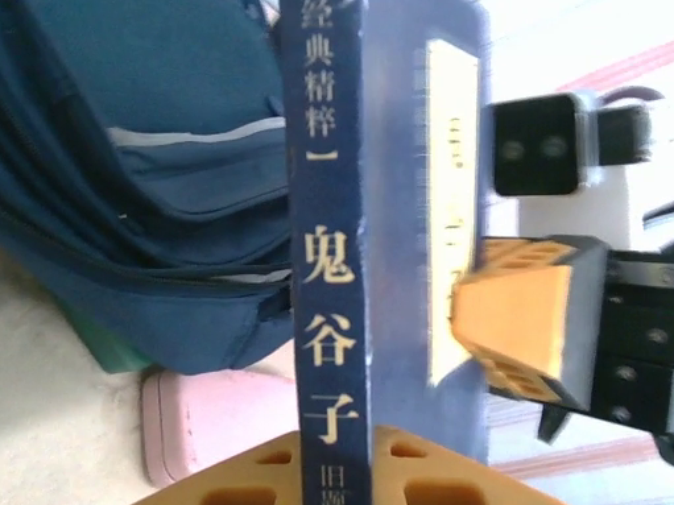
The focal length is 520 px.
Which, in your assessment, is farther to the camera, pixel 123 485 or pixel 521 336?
pixel 123 485

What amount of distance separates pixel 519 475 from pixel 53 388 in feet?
2.452

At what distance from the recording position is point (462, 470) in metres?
0.073

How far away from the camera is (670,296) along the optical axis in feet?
0.620

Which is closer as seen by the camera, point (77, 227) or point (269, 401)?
point (77, 227)

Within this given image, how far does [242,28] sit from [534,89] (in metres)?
0.535

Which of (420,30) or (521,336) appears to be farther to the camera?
(521,336)

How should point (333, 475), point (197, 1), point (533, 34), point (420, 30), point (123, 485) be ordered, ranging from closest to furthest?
point (333, 475)
point (420, 30)
point (123, 485)
point (197, 1)
point (533, 34)

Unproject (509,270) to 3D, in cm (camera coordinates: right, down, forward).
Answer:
(5.4, 0.6, 16.0)

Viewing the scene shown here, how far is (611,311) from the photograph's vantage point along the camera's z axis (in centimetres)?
19.6

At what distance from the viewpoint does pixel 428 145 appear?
132mm

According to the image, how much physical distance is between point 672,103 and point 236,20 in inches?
24.86

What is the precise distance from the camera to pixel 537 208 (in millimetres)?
233

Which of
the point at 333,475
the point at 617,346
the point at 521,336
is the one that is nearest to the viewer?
the point at 333,475

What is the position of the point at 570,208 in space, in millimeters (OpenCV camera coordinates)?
(101, -19, 222)

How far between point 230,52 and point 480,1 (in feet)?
1.911

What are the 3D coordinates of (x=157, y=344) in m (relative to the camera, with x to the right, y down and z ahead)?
(-0.090, 0.046, 0.256)

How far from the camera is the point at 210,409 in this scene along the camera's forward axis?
0.305m

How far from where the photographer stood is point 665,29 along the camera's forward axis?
0.720 meters

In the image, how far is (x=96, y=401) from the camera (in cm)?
26.8

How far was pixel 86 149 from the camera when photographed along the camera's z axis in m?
0.229

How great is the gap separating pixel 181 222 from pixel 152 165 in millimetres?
31

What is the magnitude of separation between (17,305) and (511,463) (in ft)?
2.506
